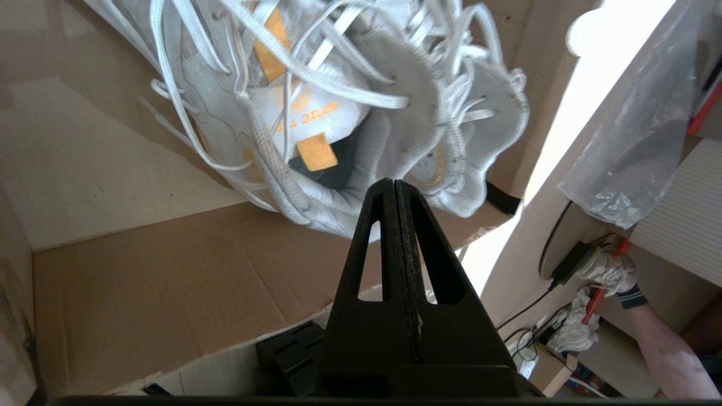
Does pixel (619, 372) sit beyond the 90 centimetres mark from the camera?
[A] No
[B] Yes
-> [B]
Measure how much further back pixel (644, 336) is relative to pixel (561, 250).
[A] 12.8 centimetres
[B] 18.6 centimetres
[C] 8.8 centimetres
-> [B]
What's the camera depth reading for pixel (203, 30)?
[A] 2.4 centimetres
[B] 8.0 centimetres
[C] 4.4 centimetres
[D] 14.6 centimetres
-> [D]
Which is more close to camera, pixel (711, 148) or pixel (545, 338)?
[A] pixel (711, 148)
[B] pixel (545, 338)
-> [A]
If you stretched a string from pixel (645, 341) straight to pixel (644, 336), how long would it be?
[A] 2.6 centimetres
[B] 1.4 centimetres
-> [B]
How far is it from pixel (711, 148) over to pixel (619, 372)?
[A] 120.9 centimetres
[B] 259.7 centimetres
[C] 380.6 centimetres
[D] 177.2 centimetres
-> [A]
How far is pixel (645, 341) from me, looking through this camera?
[A] 108.8 centimetres
[B] 461.7 centimetres
[C] 224.1 centimetres
-> [A]
